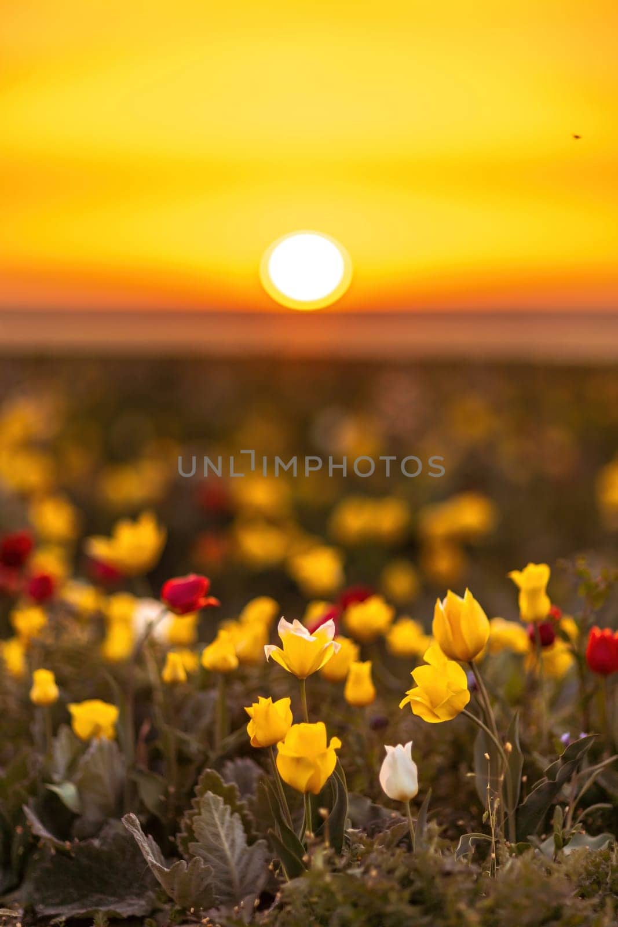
What's the grasp width for the white tulip near (399, 773), in millimetres?
29 mm
Is the yellow flower near (130, 545) more than 160 mm in width? Answer yes or no.
no
How wide is the flower stem near (281, 790) where the fingers would close on it, in millimetres?
5 mm
How far would I have to move to get from the white tulip near (399, 773) to the green leaf near (90, 879) in a straight line, in millimetres?
323 mm
Work out how far the white tulip near (399, 773) is from the camera's viewpoint. (in millimetres)
1013 mm
What's the minimum gripper opening that fits around the green leaf near (90, 879), in millimetres?
65 mm
How much jaw opening does the red flower near (187, 594) require, in millimetres?
37 mm
nearer the camera? the green leaf near (90, 879) or the yellow flower near (130, 545)
the green leaf
